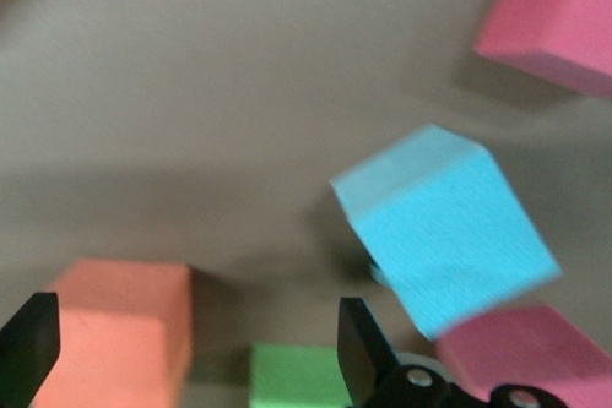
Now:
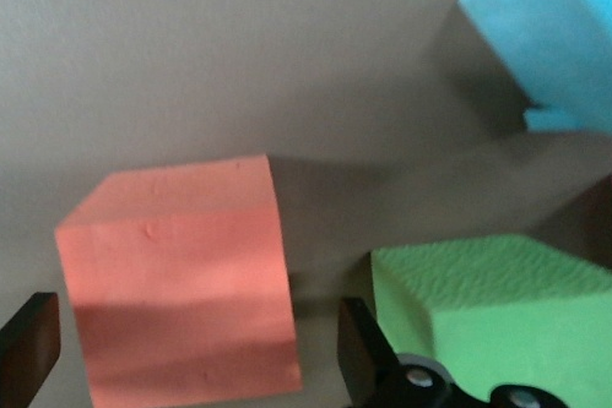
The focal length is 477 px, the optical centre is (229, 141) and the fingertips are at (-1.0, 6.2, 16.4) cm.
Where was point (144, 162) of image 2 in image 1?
[103, 254]
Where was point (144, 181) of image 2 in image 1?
[97, 273]
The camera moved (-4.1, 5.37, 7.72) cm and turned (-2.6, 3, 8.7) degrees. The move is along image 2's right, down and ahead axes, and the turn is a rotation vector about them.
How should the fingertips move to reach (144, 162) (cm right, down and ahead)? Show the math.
Same point in image 1: (103, 254)
Lens distortion: small
Corrected for the turn = (103, 254) rotated by (2.6, -3, -8.7) degrees = (95, 253)
Parallax in y = 253 − 162 = 91 px
Pixels from centre = 253 − 141 = 112 px
Depth = (focal length × move down − pixels from centre × move ahead) ÷ parallax = (477 × 5.37 − 112 × 7.72) ÷ 91 = (2561.49 − 864.64) ÷ 91 = 1696.85 ÷ 91 = 18.6 cm
Right of the camera = (x − centre x) × depth ÷ focal length = (144 − 229) × 18.6 ÷ 477 = -3.3 cm
Down from the camera = (y − centre y) × depth ÷ focal length = (162 − 141) × 18.6 ÷ 477 = 0.8 cm
Offset = (right, down, depth) − fingertips = (-3.3, 0.8, 18.6) − (-1.0, 6.2, 16.4) = (-2.3, -5.4, 2.2) cm
Between the fingers? no
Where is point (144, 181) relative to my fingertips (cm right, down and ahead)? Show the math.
Same point in image 1: (97, 273)
Lens distortion: small
Corrected for the turn = (97, 273) rotated by (2.6, -3, -8.7) degrees = (92, 272)
Parallax in y = 272 − 181 = 91 px
Pixels from centre = 272 − 141 = 131 px
Depth = (focal length × move down − pixels from centre × move ahead) ÷ parallax = (477 × 5.37 − 131 × 7.72) ÷ 91 = (2561.49 − 1011.32) ÷ 91 = 1550.17 ÷ 91 = 17.0 cm
Right of the camera = (x − centre x) × depth ÷ focal length = (144 − 229) × 17.0 ÷ 477 = -3.0 cm
Down from the camera = (y − centre y) × depth ÷ focal length = (181 − 141) × 17.0 ÷ 477 = 1.4 cm
Offset = (right, down, depth) − fingertips = (-3.0, 1.4, 17.0) − (-1.0, 6.2, 16.4) = (-2.0, -4.8, 0.6) cm
Between the fingers? no
